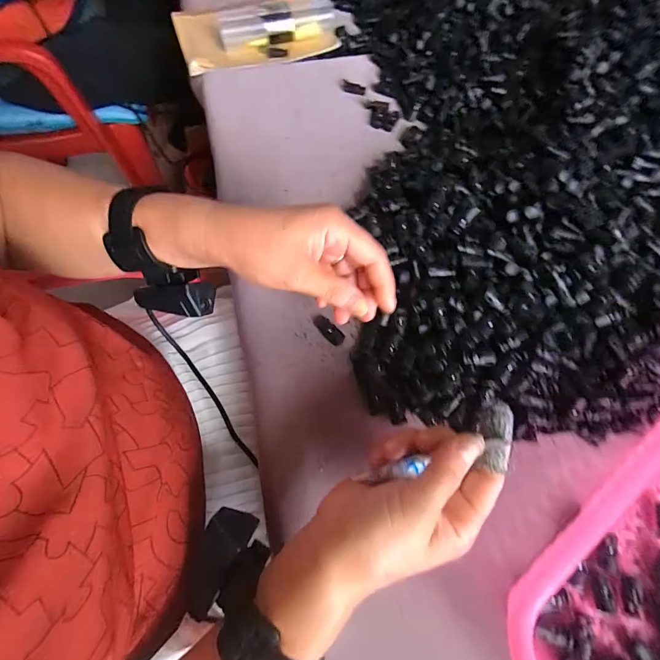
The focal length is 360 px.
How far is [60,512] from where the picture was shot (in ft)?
0.558

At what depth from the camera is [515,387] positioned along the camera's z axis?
0.296m

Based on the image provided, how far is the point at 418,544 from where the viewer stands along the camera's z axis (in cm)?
20.0

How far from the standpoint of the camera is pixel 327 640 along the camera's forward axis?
20.8 centimetres

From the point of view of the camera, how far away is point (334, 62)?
0.498 meters

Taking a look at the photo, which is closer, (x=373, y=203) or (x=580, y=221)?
(x=580, y=221)

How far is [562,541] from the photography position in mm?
229

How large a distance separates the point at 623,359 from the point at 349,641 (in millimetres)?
306

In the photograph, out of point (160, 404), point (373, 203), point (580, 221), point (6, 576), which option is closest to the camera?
point (6, 576)

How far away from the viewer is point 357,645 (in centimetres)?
26.1

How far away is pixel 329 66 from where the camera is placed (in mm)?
494

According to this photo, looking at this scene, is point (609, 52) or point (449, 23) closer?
point (609, 52)

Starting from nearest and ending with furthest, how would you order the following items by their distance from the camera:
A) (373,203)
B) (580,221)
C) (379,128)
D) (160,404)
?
1. (160,404)
2. (580,221)
3. (373,203)
4. (379,128)

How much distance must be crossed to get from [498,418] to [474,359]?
0.072m

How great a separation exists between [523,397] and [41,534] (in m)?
0.319

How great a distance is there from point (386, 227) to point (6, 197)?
29.6cm

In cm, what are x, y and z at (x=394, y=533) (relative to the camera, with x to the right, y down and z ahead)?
(3.5, 11.1, 19.8)

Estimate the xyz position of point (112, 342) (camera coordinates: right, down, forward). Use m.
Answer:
(-0.170, 0.010, 0.284)

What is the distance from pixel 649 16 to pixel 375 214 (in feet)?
1.150

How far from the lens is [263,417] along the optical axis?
0.318 metres

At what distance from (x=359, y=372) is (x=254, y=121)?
0.349 meters

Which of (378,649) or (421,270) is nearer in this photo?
(378,649)

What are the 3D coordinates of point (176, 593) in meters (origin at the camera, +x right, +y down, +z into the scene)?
(-0.112, 0.191, 0.263)
